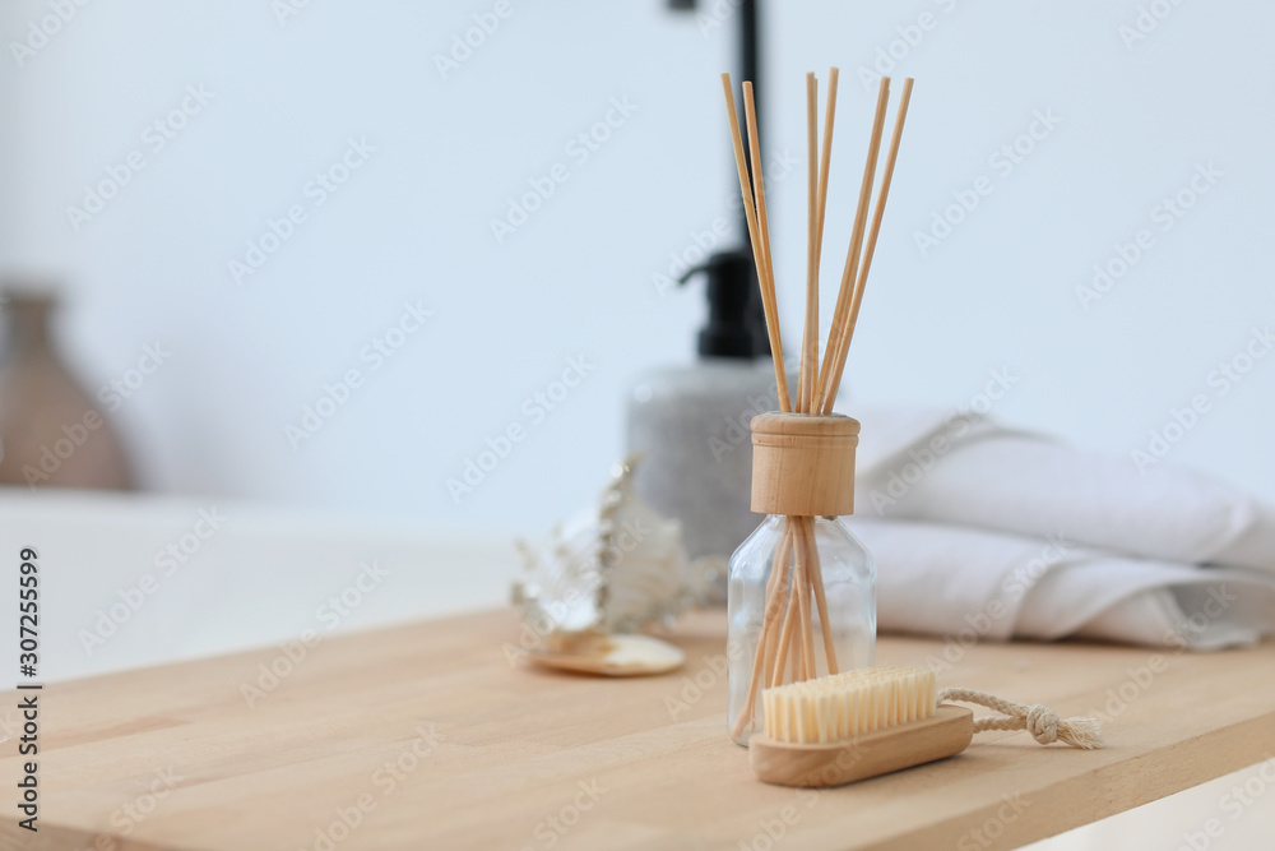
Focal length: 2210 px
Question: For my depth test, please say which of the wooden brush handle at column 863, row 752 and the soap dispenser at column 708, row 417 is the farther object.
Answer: soap dispenser

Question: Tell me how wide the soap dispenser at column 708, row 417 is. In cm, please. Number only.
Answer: 8.1

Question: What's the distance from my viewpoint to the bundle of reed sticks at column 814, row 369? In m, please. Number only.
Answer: 0.853

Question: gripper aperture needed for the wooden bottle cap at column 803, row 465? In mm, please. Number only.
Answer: 39

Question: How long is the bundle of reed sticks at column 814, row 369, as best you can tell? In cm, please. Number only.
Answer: 25.9

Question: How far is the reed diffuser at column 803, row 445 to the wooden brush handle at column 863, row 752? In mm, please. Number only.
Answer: 119

